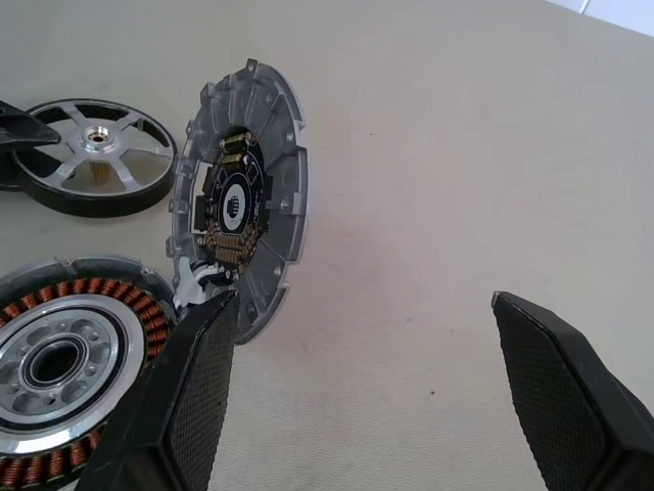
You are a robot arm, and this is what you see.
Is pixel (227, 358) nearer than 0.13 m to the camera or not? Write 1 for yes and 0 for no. 1
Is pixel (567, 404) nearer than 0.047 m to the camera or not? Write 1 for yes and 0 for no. 0
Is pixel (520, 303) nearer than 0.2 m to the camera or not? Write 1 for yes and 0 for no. 1
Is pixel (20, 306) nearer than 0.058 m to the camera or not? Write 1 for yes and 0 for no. 0
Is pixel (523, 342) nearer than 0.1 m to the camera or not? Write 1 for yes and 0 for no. 1
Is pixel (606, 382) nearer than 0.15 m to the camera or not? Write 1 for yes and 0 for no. 1
